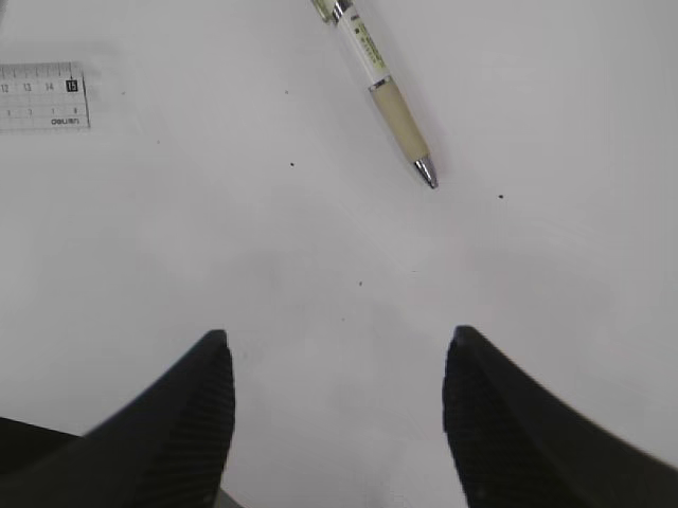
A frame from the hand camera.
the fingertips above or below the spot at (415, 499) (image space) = above
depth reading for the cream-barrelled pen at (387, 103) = 23.1 cm
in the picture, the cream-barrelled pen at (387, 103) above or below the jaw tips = above
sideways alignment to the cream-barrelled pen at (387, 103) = 2.5 cm right
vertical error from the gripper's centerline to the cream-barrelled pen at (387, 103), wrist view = 3.1 cm up
